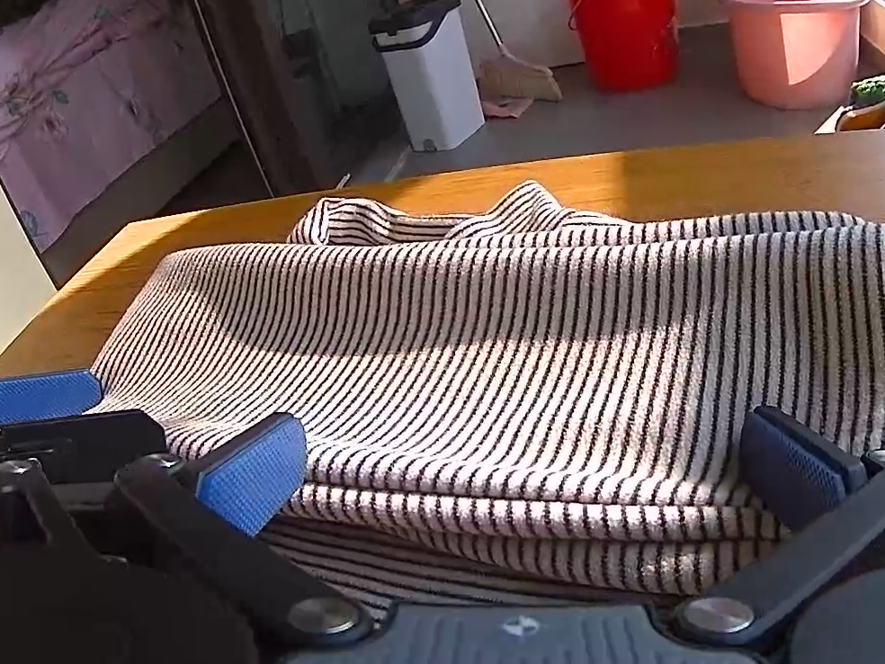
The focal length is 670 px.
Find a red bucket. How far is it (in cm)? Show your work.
Pixel: (627, 24)
Edge pixels: (575, 33), (677, 23)
Apparent size = √((677 − 575)² + (33 − 23)²) = 102 px
Actual size ≈ 29.0 cm
Distance from the camera = focal length × actual size ÷ apparent size = 670 × 29.0 ÷ 102 = 190.5 cm
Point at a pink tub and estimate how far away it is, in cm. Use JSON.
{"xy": [793, 33], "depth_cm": 142.6}
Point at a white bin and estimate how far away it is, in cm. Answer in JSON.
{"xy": [429, 69], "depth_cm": 165.4}
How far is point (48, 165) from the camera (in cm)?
132.4
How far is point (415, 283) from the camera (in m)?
0.21
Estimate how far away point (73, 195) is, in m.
1.42
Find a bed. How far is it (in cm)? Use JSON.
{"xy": [83, 92], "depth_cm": 142.7}
